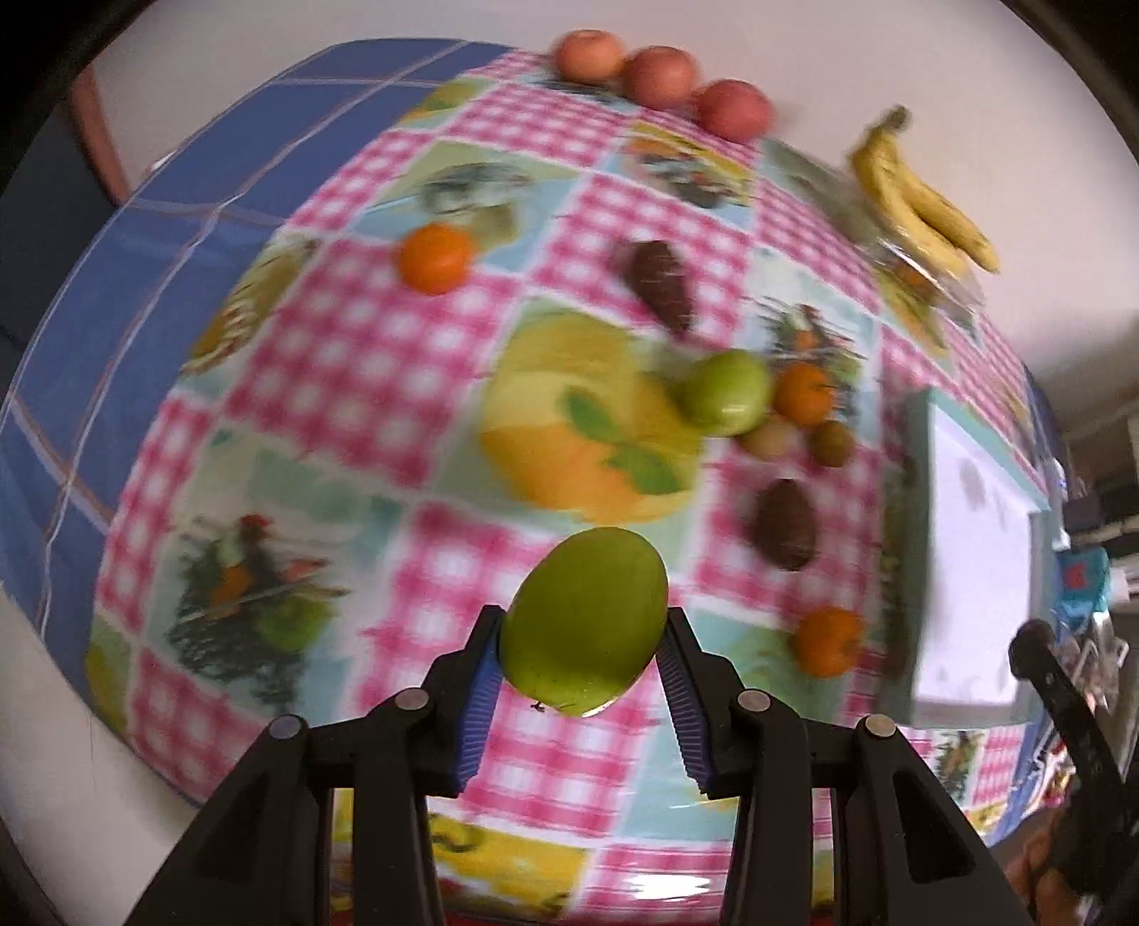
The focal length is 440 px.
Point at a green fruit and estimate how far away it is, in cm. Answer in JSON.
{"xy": [583, 625], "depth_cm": 8.9}
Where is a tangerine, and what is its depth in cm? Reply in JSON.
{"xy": [436, 255], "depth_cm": 17.3}
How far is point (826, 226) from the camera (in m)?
0.29
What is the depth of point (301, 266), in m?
0.19
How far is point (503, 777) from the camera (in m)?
0.15
